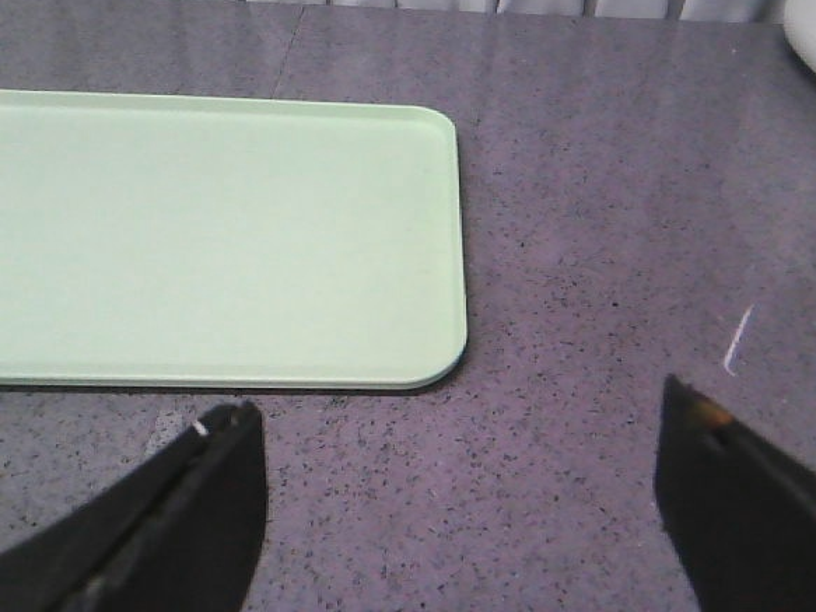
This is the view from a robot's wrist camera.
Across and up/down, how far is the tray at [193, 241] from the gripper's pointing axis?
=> Left by 0.154 metres, then down by 0.064 metres
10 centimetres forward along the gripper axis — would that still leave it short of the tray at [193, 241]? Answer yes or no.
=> Yes
